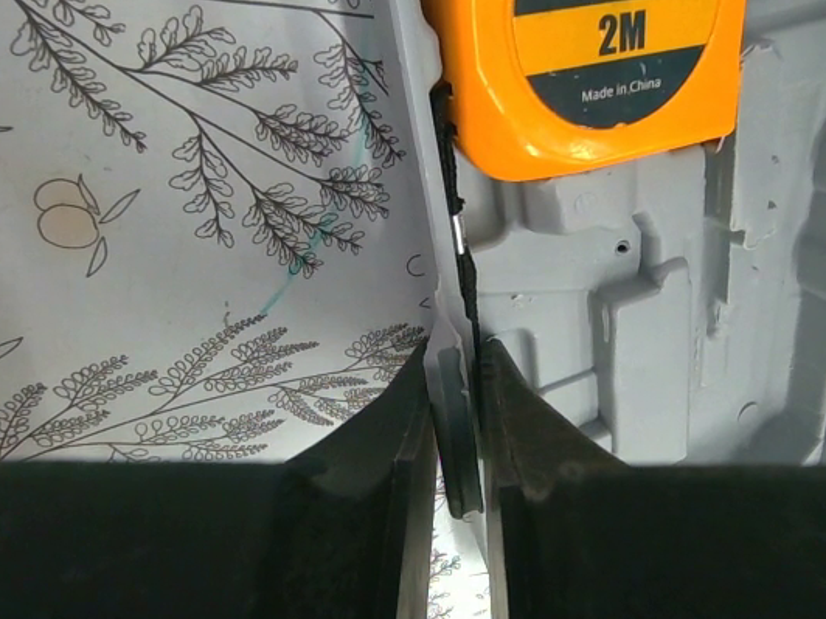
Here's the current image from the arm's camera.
[request] What's the forward offset of the tape measure at pixel (586, 11) from the fingertips along the tool axis? I need it in m.
[reply] 0.018 m.
[request] Relative to the gripper, how far over to the left or right is the tape measure at pixel (586, 11)? I need it in m.
[reply] Right: 0.023 m.
